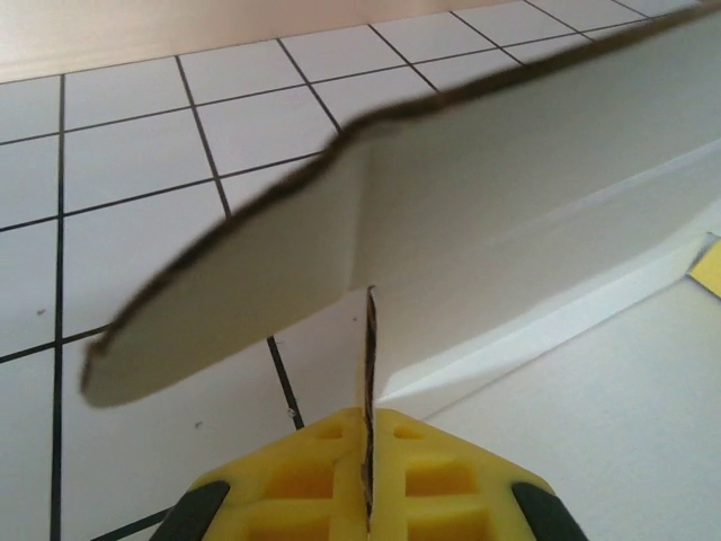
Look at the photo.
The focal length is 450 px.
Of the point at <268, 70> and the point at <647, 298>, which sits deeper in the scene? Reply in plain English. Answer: Measured from the camera, the farther of the point at <268, 70> and the point at <647, 298> is the point at <268, 70>.
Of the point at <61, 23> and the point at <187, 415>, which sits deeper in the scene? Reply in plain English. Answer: Measured from the camera, the farther of the point at <61, 23> and the point at <187, 415> is the point at <61, 23>.
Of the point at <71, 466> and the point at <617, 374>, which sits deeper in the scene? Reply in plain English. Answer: Measured from the camera, the farther of the point at <71, 466> and the point at <617, 374> is the point at <617, 374>.
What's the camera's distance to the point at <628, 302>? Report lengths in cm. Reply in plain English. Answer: Looking through the camera, the point at <628, 302> is about 23.7cm away.
